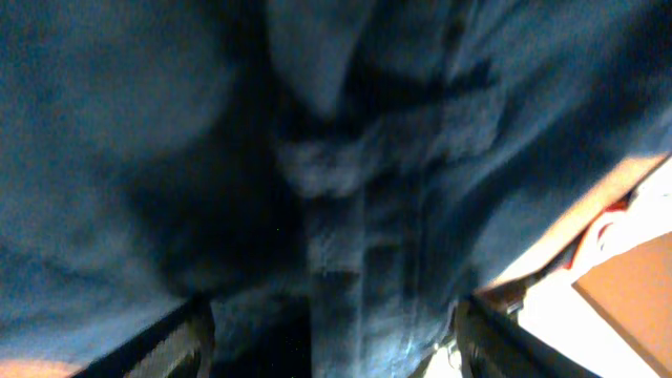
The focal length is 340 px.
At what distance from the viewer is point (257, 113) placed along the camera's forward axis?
0.258ft

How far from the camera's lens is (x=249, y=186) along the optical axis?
88 millimetres

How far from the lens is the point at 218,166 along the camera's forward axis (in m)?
0.084

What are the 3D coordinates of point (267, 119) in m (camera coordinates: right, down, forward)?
(-0.016, -0.016, 0.080)

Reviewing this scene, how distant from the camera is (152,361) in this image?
61 mm

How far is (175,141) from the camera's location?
0.252ft

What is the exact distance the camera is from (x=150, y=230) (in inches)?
3.46

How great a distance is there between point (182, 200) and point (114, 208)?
0.049 ft

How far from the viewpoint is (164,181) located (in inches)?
3.23

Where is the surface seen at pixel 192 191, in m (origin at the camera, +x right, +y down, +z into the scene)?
(-0.036, 0.001, 0.086)

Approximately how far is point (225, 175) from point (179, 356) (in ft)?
0.136

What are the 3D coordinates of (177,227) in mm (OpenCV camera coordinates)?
(-42, 10, 90)

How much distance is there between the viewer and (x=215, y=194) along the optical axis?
0.088m

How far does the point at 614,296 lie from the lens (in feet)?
3.089
